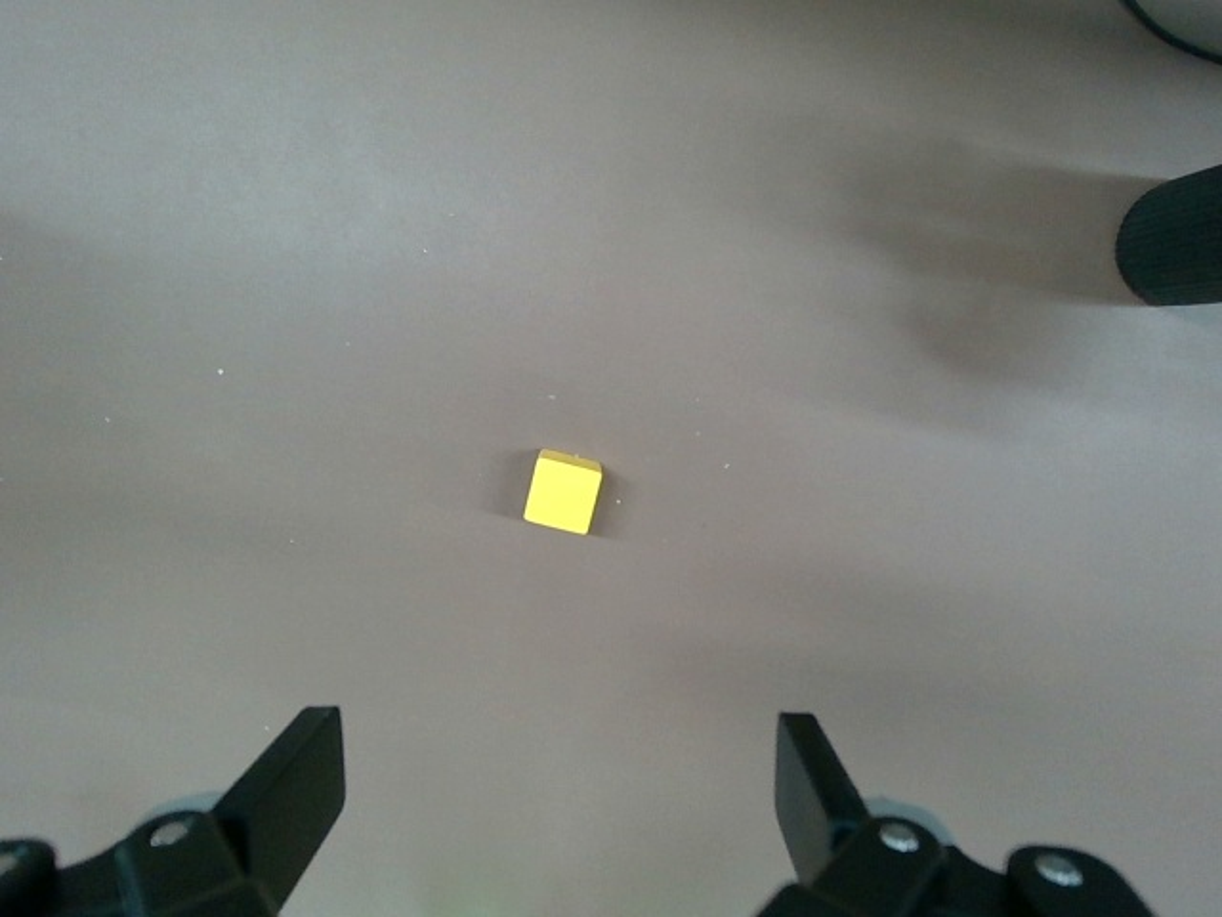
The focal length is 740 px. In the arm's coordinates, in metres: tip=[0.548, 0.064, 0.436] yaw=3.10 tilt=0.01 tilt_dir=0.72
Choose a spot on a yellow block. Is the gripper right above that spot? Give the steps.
Yellow block: pixel (566, 482)
Spot straight below the gripper: (601, 475)
Offset right in the picture: about -0.027 m
Offset up in the picture: about -0.004 m
Picture right, in the arm's axes = (cos(yaw), sin(yaw)) = (cos(3.10), sin(3.10)) = (-0.999, 0.042)
Picture up, in the arm's axes = (-sin(yaw), cos(yaw)) = (-0.042, -0.999)
Move = offset right * picture right + offset up * picture up = -0.027 * (-0.999, 0.042) + (-0.004) * (-0.042, -0.999) = (0.027, 0.003) m
Goal = tip + move = (0.548, 0.064) + (0.027, 0.003) = (0.575, 0.067) m
Length of the move = sqrt(0.027^2 + 0.003^2) = 0.027 m
Lined up (within 0.02 m)? 0.027 >= 0.02, so no
